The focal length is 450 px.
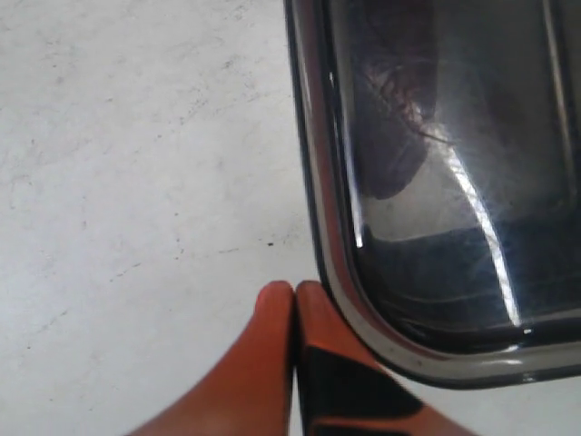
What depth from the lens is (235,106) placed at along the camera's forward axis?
190 mm

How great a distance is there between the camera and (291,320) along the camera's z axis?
0.096 metres

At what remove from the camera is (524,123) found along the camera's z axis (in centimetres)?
19.0

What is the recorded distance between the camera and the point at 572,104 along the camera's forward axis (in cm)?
19.1

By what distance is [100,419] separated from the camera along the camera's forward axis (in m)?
0.191

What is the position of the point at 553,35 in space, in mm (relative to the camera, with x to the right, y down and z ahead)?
(111, -68, 190)

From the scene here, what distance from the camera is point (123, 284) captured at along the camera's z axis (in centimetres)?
19.0

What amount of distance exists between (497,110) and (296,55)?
8.8 centimetres

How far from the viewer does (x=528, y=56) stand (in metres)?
0.190

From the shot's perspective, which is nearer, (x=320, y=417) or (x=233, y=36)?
(x=320, y=417)

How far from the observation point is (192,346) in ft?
0.634

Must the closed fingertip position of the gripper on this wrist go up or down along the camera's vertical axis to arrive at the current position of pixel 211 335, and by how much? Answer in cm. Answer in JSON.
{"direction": "down", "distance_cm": 2.8}

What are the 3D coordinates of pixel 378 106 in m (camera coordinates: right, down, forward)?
(0.037, -0.038, 0.188)

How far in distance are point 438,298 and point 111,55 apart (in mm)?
170

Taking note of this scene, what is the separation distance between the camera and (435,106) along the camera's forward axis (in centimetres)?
18.9

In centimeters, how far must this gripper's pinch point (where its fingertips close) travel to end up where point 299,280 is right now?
7.6

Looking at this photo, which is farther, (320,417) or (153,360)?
(153,360)

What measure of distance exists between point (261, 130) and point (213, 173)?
0.028 metres

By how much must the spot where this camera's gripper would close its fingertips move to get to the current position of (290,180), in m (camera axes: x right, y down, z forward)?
(-0.001, -0.039, 0.074)

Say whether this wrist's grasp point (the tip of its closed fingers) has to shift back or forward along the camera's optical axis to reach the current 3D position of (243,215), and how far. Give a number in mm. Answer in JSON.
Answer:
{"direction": "forward", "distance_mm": 73}

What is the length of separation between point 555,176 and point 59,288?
8.40 inches

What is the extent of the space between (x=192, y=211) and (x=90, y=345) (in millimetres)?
70

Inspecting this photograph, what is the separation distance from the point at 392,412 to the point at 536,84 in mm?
174

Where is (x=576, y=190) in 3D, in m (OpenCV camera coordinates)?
(0.122, -0.003, 0.192)
